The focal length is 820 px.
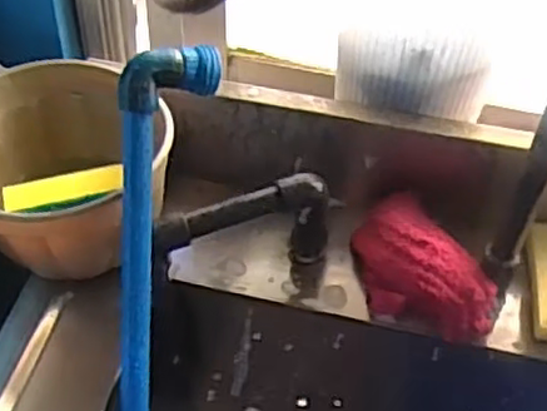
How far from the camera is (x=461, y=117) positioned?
0.67m

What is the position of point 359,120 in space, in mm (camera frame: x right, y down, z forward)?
(69, -68, 658)

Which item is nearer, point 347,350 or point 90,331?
point 90,331

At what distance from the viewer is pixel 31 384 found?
0.60 m

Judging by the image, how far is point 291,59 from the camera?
82.2 cm

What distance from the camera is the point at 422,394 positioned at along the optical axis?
2.678 ft

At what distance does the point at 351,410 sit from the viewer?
78.6 cm

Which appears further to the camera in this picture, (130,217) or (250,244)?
(250,244)

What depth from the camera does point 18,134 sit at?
2.260 ft

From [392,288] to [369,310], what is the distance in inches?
1.26

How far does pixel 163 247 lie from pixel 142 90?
115 mm

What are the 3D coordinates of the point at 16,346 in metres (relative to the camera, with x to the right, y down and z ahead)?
(-0.195, 0.107, 0.621)

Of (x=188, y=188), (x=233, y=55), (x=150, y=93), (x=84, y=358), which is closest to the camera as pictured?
(x=150, y=93)

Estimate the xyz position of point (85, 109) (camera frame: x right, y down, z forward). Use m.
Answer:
(-0.164, -0.084, 0.712)

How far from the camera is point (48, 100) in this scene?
0.69 metres

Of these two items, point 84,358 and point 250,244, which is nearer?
point 84,358

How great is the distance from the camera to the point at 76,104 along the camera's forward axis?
0.71 m

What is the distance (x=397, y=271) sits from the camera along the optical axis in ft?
2.08

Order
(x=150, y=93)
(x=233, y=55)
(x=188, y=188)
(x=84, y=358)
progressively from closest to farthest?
(x=150, y=93)
(x=84, y=358)
(x=188, y=188)
(x=233, y=55)

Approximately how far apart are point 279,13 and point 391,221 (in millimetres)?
272

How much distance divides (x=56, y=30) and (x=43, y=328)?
255mm

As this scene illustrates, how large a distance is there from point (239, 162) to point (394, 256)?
0.530ft

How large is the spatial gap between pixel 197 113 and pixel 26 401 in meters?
0.27
